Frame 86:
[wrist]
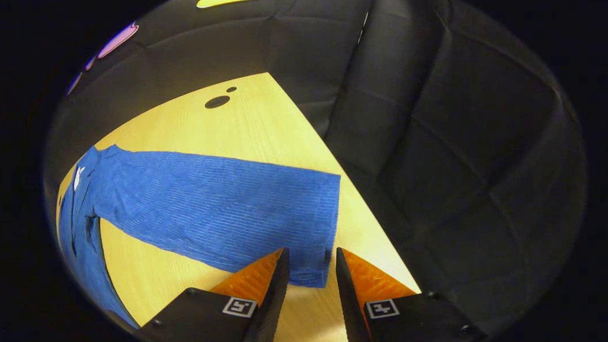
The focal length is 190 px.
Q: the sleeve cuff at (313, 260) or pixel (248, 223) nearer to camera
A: The sleeve cuff at (313, 260)
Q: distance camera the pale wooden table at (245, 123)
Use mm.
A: 276 mm
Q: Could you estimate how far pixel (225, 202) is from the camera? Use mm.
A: 173 mm
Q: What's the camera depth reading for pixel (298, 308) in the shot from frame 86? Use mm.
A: 110 mm
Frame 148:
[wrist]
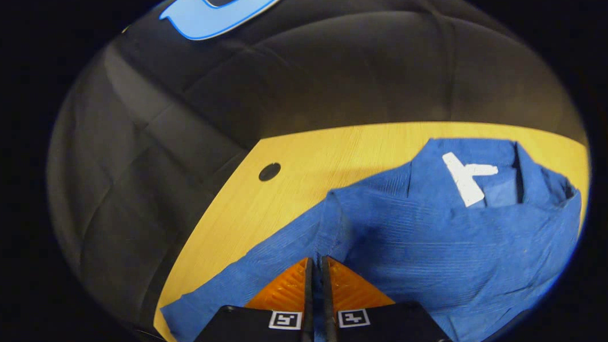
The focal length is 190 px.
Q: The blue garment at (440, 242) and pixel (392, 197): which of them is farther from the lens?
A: Pixel (392, 197)
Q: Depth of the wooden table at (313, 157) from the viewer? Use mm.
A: 336 mm
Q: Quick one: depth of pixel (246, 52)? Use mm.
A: 271 mm
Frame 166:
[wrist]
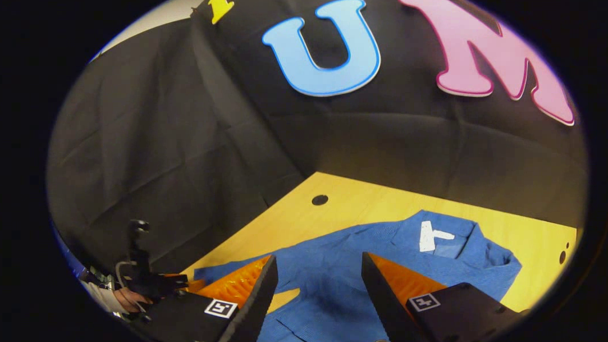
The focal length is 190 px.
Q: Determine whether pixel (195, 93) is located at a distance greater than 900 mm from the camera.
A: No
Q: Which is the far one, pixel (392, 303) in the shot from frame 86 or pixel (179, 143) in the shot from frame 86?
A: Pixel (179, 143) in the shot from frame 86
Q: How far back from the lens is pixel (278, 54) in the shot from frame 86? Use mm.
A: 421 mm
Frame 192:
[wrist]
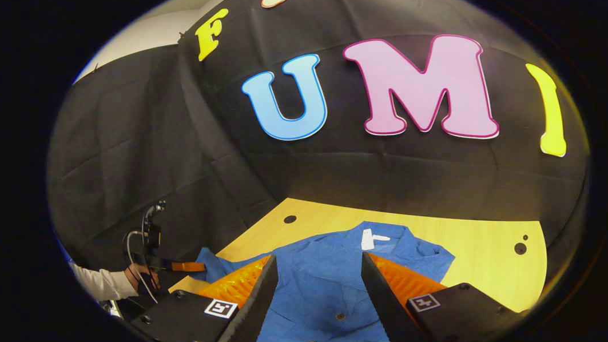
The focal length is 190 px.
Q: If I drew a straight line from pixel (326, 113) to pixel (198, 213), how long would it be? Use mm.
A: 877 mm
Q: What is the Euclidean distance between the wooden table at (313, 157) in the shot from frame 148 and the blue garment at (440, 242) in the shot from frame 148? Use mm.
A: 259 mm
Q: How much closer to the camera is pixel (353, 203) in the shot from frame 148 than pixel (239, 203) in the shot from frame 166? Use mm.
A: 652 mm
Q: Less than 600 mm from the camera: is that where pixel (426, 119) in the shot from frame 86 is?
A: Yes
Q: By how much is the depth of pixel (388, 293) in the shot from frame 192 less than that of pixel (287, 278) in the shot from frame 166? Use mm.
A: 256 mm
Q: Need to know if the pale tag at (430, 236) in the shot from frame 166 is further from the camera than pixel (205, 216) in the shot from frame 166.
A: No
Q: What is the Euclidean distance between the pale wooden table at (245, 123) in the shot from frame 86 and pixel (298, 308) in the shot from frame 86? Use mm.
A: 286 mm
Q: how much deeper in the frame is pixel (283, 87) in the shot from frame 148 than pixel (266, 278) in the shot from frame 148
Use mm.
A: 151 mm
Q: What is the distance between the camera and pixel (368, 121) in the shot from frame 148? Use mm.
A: 341 mm
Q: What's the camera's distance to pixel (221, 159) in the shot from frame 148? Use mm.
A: 499 mm
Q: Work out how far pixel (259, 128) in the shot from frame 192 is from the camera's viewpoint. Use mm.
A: 685 mm
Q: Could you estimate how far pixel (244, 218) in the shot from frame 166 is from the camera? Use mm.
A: 908 mm
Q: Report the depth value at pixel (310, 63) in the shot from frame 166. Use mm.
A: 399 mm
